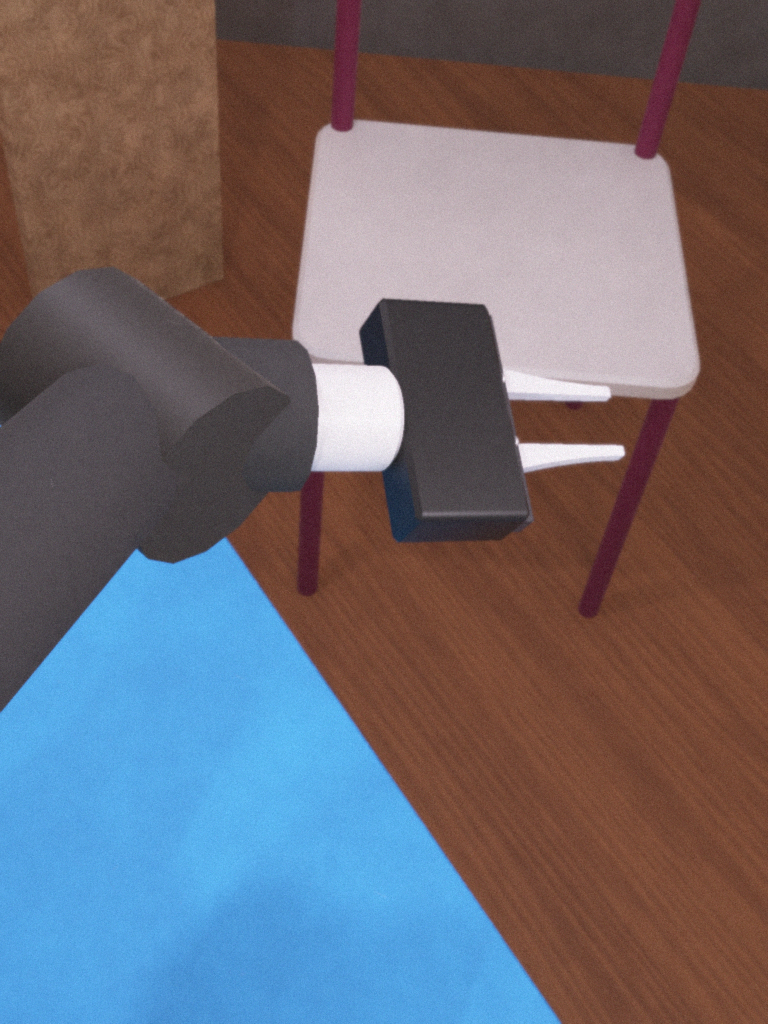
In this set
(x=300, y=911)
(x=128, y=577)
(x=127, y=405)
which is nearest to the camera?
(x=127, y=405)

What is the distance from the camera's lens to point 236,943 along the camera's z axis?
73.2 cm

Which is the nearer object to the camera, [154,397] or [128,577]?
[154,397]

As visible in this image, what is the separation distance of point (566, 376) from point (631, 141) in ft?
3.951

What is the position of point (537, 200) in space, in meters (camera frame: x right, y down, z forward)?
(0.183, -0.371, 1.503)

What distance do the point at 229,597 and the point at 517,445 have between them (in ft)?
1.068

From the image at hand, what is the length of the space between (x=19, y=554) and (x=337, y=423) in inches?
7.62

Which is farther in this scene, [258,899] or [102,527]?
[258,899]

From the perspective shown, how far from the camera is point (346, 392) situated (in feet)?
1.878

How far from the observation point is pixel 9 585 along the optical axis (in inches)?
15.83

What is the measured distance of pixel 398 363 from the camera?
59.9cm

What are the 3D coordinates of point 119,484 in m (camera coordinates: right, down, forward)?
(-0.098, -0.010, 0.469)

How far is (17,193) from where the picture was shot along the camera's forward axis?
1.718 meters

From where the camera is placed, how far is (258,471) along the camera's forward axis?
0.555 m

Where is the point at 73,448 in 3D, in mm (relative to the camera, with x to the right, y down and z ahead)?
(-113, -23, 461)

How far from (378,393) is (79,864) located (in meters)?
0.364

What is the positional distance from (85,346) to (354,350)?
81.4cm

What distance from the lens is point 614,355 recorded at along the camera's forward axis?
135.1 cm

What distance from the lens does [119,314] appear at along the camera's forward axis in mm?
533

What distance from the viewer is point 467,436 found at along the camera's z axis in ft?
1.960

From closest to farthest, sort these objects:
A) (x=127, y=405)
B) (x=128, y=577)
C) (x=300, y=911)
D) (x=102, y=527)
(x=102, y=527) < (x=127, y=405) < (x=300, y=911) < (x=128, y=577)

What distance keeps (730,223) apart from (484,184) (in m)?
0.885

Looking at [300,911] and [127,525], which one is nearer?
[127,525]
